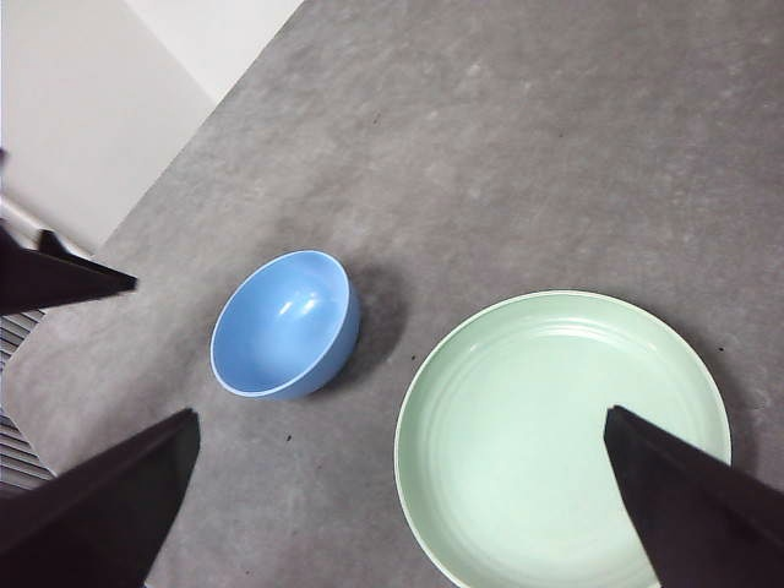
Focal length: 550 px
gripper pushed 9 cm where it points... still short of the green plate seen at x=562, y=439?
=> yes
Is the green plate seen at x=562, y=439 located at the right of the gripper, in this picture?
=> yes
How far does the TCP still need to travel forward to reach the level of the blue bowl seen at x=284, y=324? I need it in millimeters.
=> 360 mm
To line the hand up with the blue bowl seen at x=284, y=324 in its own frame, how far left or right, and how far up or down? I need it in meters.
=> left: 0.108 m; down: 0.139 m
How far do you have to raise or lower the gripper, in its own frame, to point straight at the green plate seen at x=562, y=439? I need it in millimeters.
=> down: 142 mm
